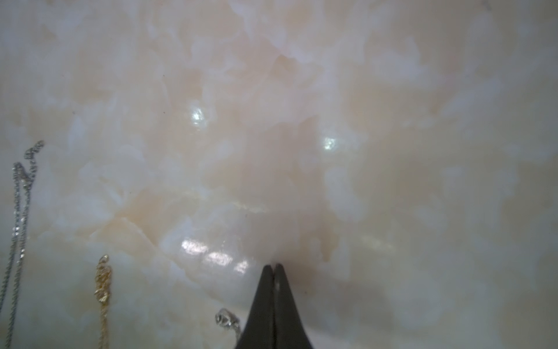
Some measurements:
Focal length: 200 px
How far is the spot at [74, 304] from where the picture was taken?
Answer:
About 120 mm
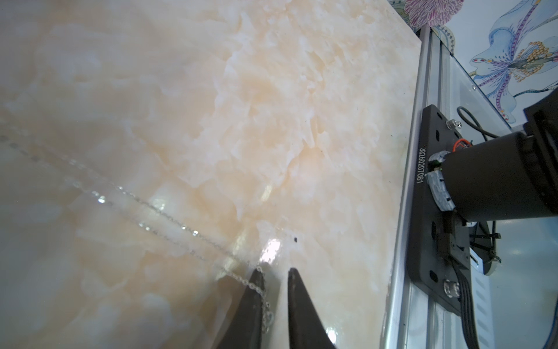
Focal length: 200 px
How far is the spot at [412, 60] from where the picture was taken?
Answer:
About 270 mm
